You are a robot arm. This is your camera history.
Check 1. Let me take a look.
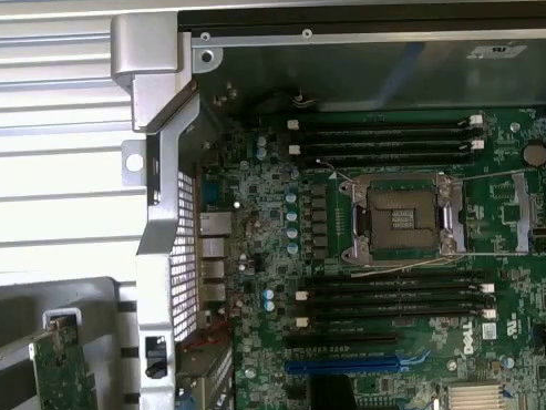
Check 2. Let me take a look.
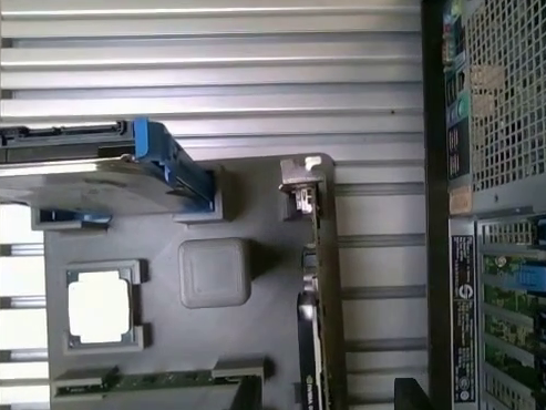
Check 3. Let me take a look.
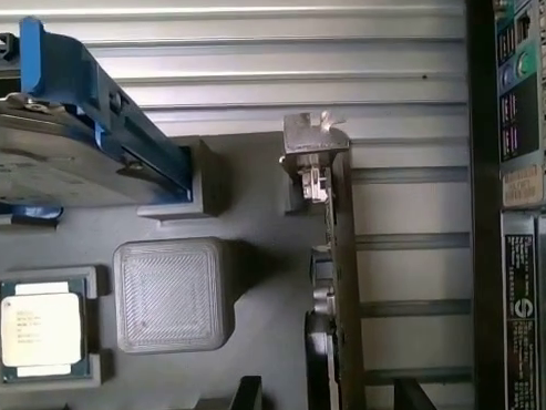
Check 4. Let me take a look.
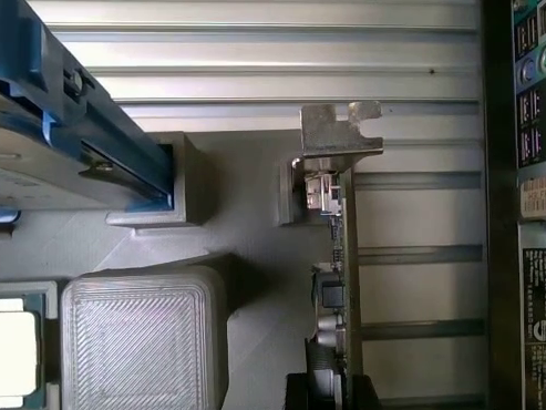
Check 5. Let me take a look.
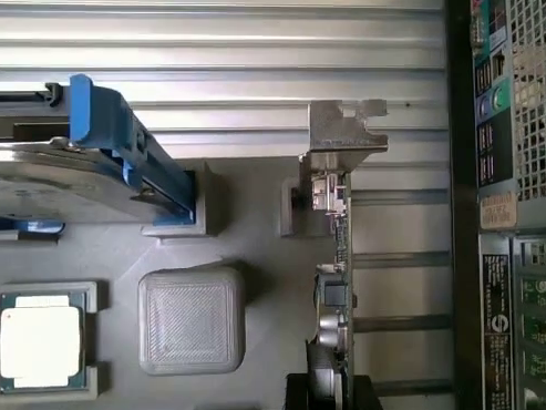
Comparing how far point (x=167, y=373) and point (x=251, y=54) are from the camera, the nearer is point (x=167, y=373).
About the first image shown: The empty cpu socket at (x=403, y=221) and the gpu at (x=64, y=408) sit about 0.290 m from each other.
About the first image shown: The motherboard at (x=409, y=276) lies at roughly 0.345 m from the camera.
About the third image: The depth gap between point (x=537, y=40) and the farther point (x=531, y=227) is 0.030 m.
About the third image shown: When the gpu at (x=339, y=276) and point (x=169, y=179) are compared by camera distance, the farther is point (x=169, y=179).
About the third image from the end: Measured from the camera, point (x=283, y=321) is 0.246 m away.
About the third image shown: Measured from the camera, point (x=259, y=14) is 0.271 m away.
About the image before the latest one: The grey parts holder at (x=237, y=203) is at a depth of 0.224 m.
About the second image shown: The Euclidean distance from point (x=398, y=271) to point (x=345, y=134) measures 0.112 m.
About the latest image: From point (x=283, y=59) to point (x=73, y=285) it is 0.187 m.
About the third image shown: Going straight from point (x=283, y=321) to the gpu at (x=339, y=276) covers 0.087 m.
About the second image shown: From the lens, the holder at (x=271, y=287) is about 0.322 m away.
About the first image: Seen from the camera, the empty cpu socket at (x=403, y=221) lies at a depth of 0.350 m.
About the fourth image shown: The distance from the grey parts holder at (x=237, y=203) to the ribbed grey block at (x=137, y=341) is 0.146 m.
